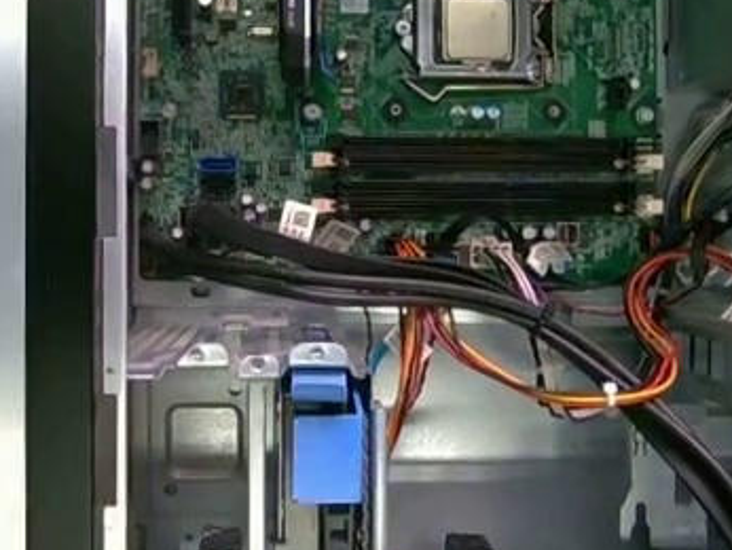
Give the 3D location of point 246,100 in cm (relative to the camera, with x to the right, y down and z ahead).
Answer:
(-5.5, -8.1, 38.0)

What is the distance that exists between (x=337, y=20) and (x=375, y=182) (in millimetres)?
79

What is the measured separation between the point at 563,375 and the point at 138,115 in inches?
8.87

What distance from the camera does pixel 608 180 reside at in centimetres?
39.8

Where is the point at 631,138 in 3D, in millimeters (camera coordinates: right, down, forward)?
(121, -63, 392)

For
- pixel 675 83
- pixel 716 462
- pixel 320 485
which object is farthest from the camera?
pixel 675 83

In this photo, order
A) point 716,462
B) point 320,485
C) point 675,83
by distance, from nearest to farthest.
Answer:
point 320,485
point 716,462
point 675,83

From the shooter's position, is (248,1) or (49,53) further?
(248,1)

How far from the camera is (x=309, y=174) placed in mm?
385

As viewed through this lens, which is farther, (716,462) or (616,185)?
(616,185)

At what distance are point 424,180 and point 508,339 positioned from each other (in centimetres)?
9.1

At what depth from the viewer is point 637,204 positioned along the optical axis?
38.9cm

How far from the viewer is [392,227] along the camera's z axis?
389 mm

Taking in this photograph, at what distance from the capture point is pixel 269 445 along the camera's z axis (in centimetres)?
25.6

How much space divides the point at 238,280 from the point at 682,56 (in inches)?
9.27

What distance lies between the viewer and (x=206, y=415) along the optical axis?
0.40 m

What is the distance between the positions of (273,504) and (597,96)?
0.827 feet

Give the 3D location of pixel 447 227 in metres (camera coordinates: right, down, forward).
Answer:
(0.037, -0.022, 0.387)

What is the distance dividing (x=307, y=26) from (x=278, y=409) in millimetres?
149

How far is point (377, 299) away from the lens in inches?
12.63

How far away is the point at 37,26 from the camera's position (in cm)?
22.1

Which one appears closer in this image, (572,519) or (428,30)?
(428,30)

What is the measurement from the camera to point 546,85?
39.6 cm
